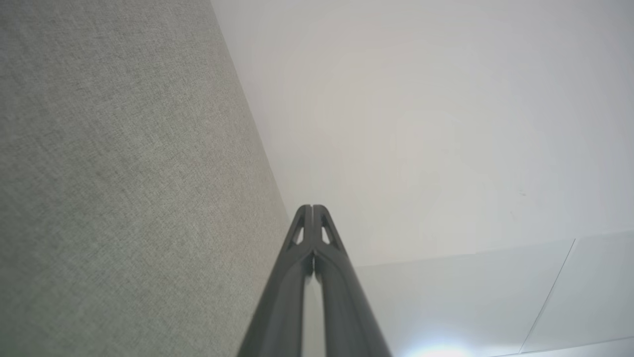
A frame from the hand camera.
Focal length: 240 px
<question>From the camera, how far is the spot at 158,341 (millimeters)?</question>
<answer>160 mm</answer>
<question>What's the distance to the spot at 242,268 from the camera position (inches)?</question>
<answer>11 in</answer>
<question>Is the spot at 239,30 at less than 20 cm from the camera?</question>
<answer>no</answer>
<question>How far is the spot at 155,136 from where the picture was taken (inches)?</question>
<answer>7 in</answer>
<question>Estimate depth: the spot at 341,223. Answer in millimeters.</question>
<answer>752 mm</answer>
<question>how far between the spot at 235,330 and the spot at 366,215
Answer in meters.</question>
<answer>0.55 m</answer>
